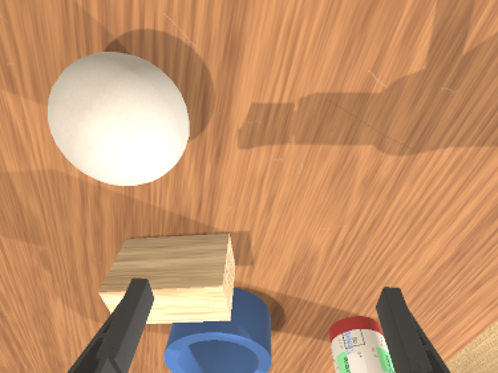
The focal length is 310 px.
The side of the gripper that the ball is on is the left.
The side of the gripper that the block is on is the left.
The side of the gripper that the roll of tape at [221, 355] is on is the left.
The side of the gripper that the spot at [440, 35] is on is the right.
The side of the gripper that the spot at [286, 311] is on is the right.
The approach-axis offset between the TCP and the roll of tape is 0.087 meters.
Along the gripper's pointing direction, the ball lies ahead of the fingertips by 0.051 meters.
